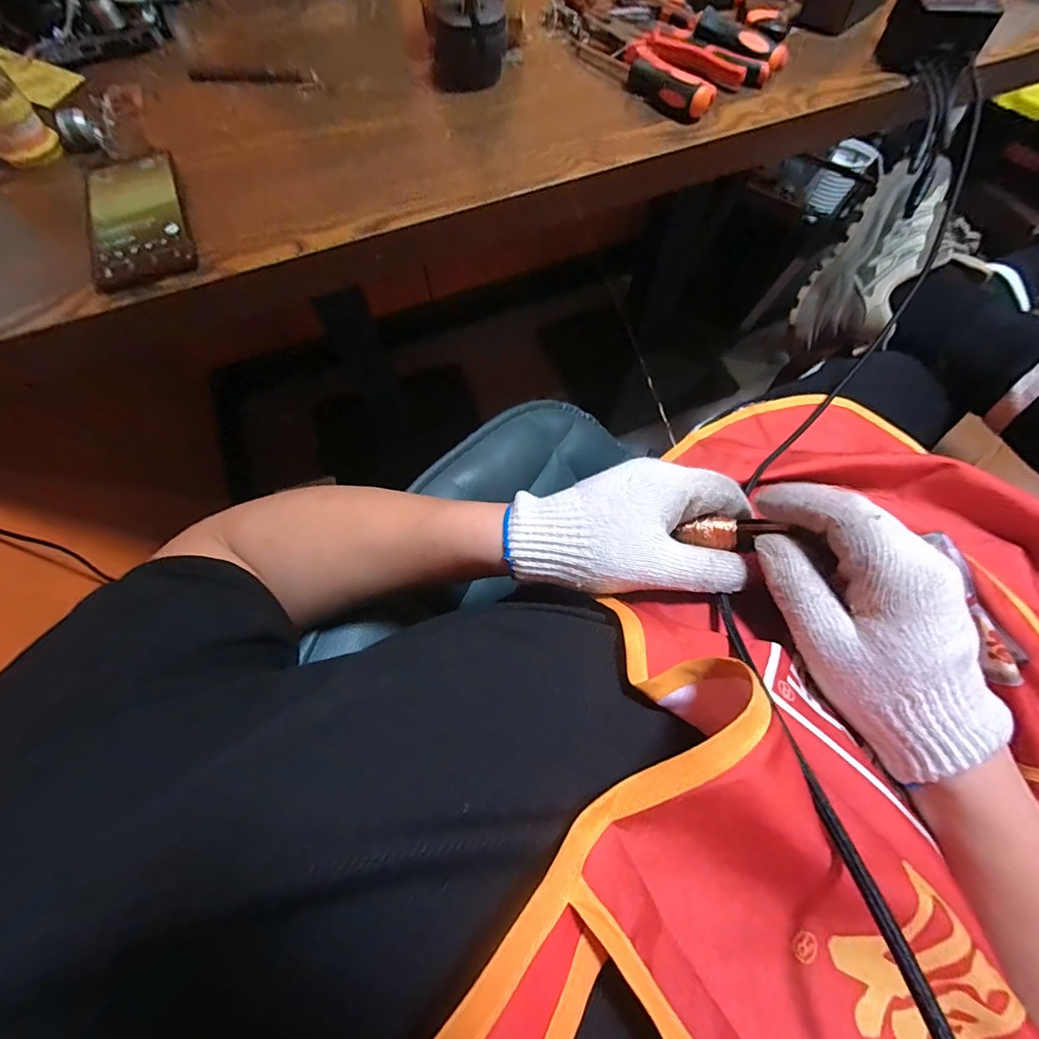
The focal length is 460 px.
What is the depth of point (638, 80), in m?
0.434
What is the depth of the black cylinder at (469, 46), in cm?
45.6
